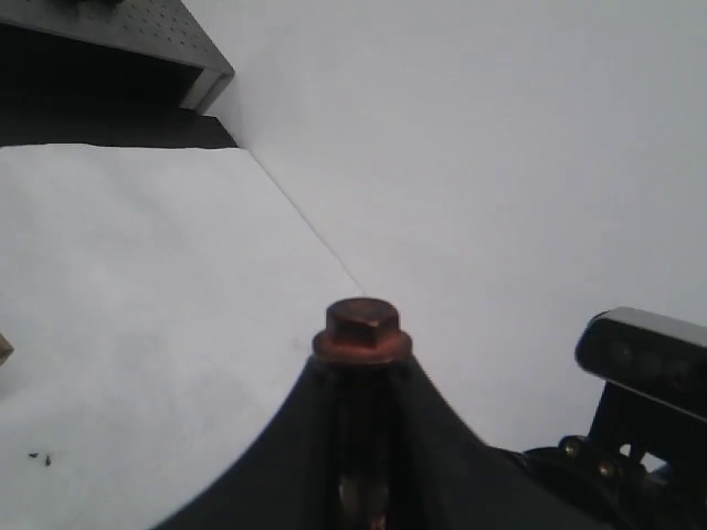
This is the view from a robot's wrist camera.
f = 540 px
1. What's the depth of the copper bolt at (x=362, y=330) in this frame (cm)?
Around 10.4 centimeters
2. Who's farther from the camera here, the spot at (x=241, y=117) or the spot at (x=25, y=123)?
The spot at (x=241, y=117)
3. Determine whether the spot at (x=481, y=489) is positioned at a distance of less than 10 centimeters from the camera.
Yes
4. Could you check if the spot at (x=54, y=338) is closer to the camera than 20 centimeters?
No
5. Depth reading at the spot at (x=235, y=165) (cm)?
Around 75.1 centimeters
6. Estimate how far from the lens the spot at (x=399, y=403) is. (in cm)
Around 9.3 centimeters
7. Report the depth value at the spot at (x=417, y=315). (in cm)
Around 71.8 centimeters
